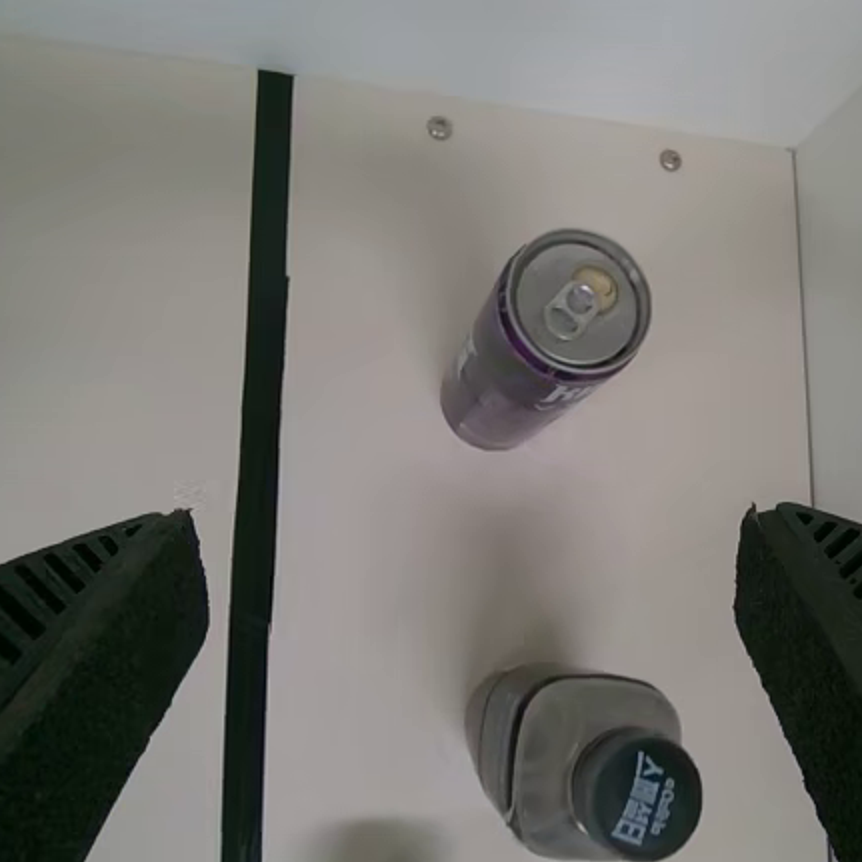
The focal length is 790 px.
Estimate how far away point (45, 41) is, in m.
0.39
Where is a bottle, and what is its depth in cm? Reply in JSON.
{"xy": [587, 771], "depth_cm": 25.2}
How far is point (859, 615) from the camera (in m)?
0.09
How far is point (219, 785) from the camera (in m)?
0.37
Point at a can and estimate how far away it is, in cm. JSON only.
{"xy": [563, 321], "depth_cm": 27.8}
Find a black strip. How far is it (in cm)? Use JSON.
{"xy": [271, 195], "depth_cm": 41.0}
